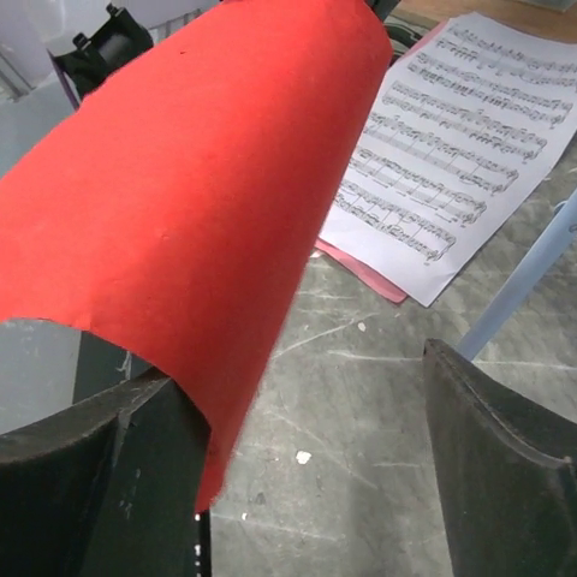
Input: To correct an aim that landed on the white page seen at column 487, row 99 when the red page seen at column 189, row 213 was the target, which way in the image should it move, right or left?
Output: Left.
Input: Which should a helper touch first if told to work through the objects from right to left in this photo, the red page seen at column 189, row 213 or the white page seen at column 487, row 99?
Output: The white page.
